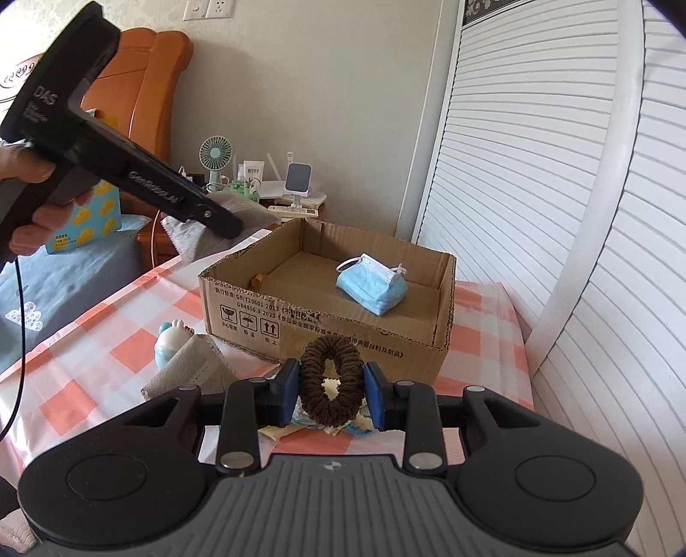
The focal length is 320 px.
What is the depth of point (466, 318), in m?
0.438
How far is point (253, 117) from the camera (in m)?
0.916
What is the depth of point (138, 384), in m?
0.271
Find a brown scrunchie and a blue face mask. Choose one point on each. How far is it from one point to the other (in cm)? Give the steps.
Brown scrunchie: pixel (334, 412), depth ≈ 12.5 cm
Blue face mask: pixel (377, 287), depth ≈ 38.7 cm
Gap in the image plane ≈ 7.8 cm
Depth gap = 38.7 - 12.5 = 26.2 cm
Total distance = √(gap in the image plane² + depth gap²) = √(7.8² + 26.2²) = 27.3 cm
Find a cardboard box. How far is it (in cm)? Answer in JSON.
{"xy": [279, 304], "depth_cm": 28.7}
